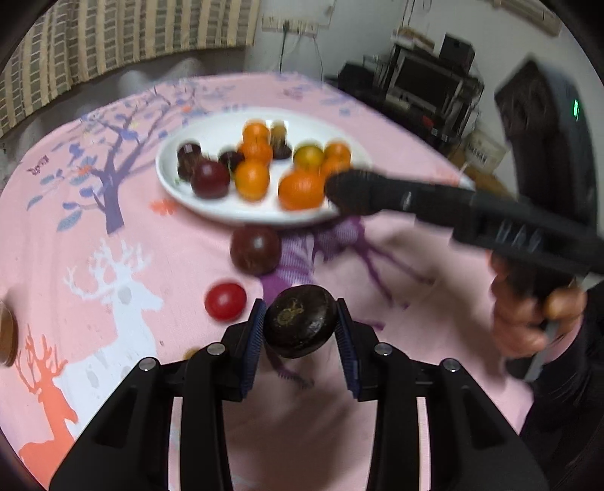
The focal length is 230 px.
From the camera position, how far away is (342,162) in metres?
0.240

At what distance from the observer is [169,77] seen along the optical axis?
0.692 meters

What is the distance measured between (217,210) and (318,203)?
0.297ft

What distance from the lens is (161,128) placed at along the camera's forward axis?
31.1cm

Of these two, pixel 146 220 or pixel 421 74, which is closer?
pixel 146 220

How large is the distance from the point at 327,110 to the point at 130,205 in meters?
0.422

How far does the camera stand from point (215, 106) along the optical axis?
0.381 m

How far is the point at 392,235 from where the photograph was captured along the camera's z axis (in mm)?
240

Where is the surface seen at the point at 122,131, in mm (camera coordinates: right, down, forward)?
(-321, -213, 291)

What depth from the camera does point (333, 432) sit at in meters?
0.118

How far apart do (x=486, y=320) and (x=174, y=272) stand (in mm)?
315

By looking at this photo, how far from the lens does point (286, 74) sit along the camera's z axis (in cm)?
60.7

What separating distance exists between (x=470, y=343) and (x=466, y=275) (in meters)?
0.084

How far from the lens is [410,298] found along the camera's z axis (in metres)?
0.195

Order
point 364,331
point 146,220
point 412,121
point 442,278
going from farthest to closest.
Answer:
1. point 412,121
2. point 442,278
3. point 146,220
4. point 364,331

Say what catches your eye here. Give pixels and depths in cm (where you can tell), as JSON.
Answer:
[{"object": "small yellow fruit", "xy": [188, 354]}, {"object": "dark passion fruit", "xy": [301, 326], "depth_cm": 10.3}, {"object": "dark plum", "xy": [256, 249], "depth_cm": 16.5}, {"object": "red tomato", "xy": [225, 301], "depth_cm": 14.4}, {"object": "plate", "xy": [196, 202]}]

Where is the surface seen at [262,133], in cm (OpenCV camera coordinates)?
(-4.6, -14.8, 27.1)

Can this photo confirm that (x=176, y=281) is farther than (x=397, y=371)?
Yes
